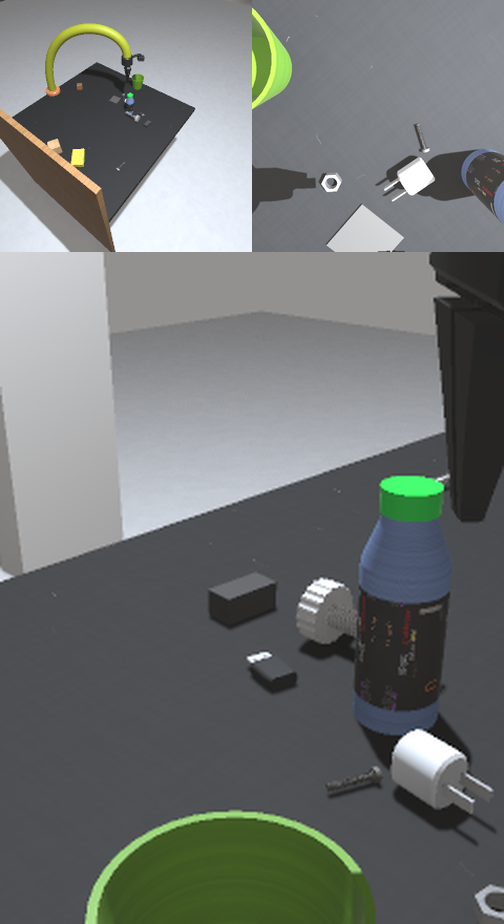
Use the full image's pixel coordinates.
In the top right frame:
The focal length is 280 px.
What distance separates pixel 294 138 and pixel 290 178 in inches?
1.55

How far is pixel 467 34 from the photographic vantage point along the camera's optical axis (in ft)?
0.848

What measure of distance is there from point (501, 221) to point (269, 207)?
208mm

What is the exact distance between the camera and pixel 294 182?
274 mm

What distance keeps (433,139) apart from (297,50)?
0.151 meters

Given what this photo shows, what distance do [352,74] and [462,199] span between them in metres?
0.162

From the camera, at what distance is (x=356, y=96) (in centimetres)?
26.4

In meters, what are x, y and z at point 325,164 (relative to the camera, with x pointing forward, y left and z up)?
(0.272, 0.050, -0.036)

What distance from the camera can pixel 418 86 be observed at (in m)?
0.264

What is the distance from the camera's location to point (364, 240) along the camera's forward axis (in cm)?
27.9

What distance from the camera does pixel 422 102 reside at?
10.46 inches

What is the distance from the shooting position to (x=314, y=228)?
28.0 centimetres

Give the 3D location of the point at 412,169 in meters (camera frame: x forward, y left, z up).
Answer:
(0.249, -0.031, -0.039)

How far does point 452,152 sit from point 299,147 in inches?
5.77

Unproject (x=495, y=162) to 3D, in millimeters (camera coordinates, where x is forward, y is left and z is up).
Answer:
(226, -96, -30)

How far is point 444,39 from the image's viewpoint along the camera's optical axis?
0.259 metres

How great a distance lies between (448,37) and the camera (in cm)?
25.9
